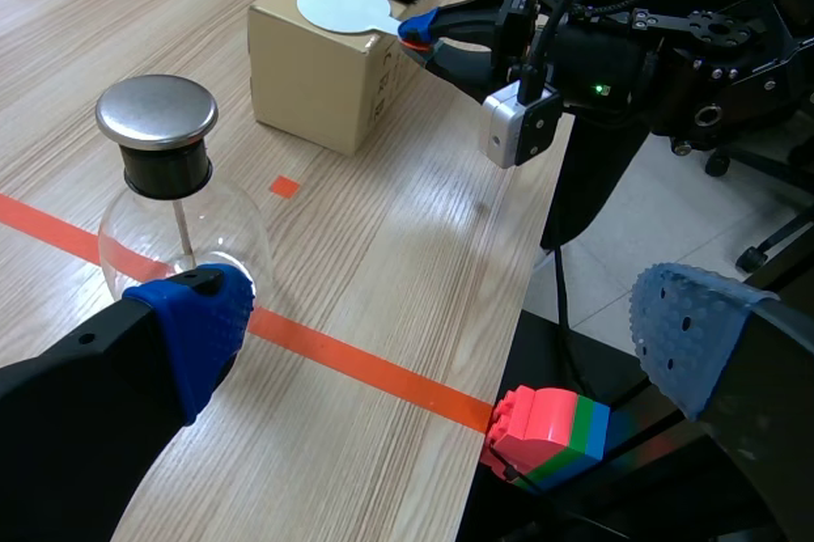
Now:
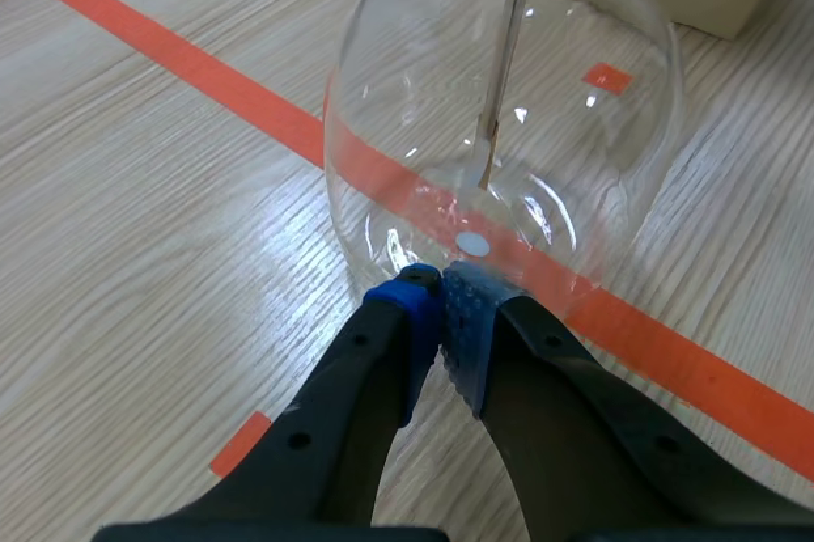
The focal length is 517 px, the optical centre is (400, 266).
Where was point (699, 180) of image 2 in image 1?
[326, 244]
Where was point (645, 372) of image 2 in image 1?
[291, 349]
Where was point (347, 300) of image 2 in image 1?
hidden
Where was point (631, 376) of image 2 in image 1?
[284, 351]
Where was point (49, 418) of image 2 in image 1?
out of view
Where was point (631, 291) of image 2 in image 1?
[286, 310]
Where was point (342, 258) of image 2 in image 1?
hidden
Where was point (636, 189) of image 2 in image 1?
[289, 256]
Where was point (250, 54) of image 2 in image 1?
[46, 197]
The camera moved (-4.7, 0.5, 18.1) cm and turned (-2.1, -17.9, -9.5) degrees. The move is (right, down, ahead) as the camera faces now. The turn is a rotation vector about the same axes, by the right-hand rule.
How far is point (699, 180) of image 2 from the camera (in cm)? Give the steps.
Same point in image 1: (326, 244)
Lens distortion: small
Corrected for the turn = (326, 244) rotated by (2.1, 17.9, 9.5) degrees = (494, 226)
Disparity in x = 494 - 699 = -205 px
Pixels from centre = 494 - 400 = 94 px
Depth = (focal length * move right - pixels from centre * move ahead) / disparity = (517 * (-4.7) - 94 * 18.1) / (-205) = (-2429.9 - 1701.4) / (-205) = -4131.3 / (-205) = 20.2 cm
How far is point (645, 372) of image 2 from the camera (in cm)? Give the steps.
Same point in image 1: (291, 349)
Lens distortion: small
Corrected for the turn = (291, 349) rotated by (2.1, 17.9, 9.5) degrees = (443, 323)
Disparity in x = 443 - 645 = -202 px
Pixels from centre = 443 - 400 = 43 px
Depth = (focal length * move right - pixels from centre * move ahead) / disparity = (517 * (-4.7) - 43 * 18.1) / (-202) = (-2429.9 - 778.3) / (-202) = -3208.2 / (-202) = 15.9 cm
